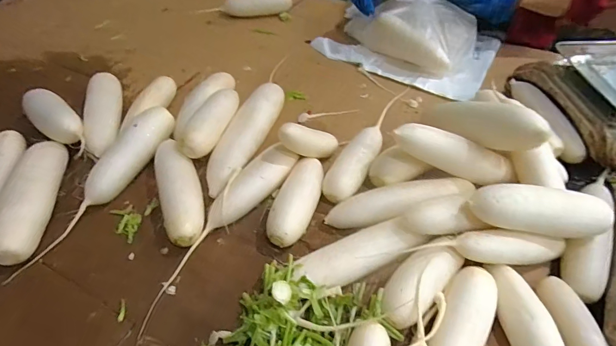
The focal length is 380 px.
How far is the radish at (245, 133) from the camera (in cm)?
71.3
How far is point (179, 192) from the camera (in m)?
0.59
